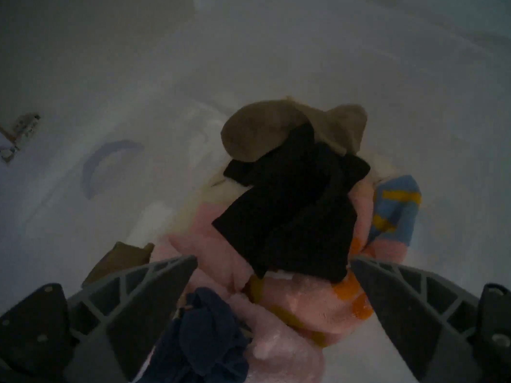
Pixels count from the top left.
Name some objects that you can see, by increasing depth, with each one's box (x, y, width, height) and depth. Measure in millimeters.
1. black cloth: [213, 124, 157, 159]; 217 mm
2. brown sock: [82, 242, 72, 45]; 238 mm
3. brown sock: [221, 99, 146, 63]; 289 mm

